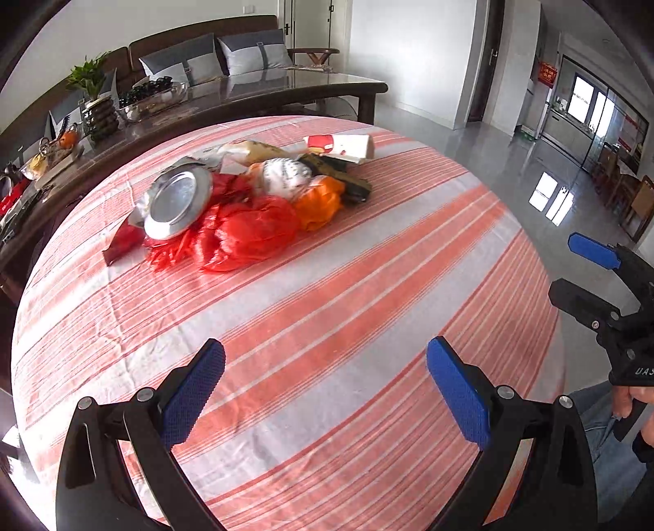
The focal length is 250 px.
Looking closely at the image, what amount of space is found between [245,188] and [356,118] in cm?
87.0

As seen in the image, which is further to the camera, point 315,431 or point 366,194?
point 366,194

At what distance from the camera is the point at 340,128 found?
37.4 centimetres

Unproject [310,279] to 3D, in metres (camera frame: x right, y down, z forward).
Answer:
(-0.011, 0.004, 0.174)

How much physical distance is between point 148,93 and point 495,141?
2.94m

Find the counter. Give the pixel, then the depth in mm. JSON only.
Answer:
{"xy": [327, 327], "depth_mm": 151}

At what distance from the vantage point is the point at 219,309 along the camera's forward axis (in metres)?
0.15

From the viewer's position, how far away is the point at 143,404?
0.182 ft

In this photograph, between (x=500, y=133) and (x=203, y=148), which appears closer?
(x=203, y=148)

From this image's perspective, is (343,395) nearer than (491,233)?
Yes

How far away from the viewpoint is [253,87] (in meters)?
0.55

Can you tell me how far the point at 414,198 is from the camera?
24.6cm

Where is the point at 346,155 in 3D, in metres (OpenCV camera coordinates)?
(0.021, -0.127, 0.249)

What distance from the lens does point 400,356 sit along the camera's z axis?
0.457 feet

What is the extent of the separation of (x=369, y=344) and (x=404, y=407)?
0.143ft

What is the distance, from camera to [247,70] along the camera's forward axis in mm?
1371

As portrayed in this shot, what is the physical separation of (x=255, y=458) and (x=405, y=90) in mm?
2840

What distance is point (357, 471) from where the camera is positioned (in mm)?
97
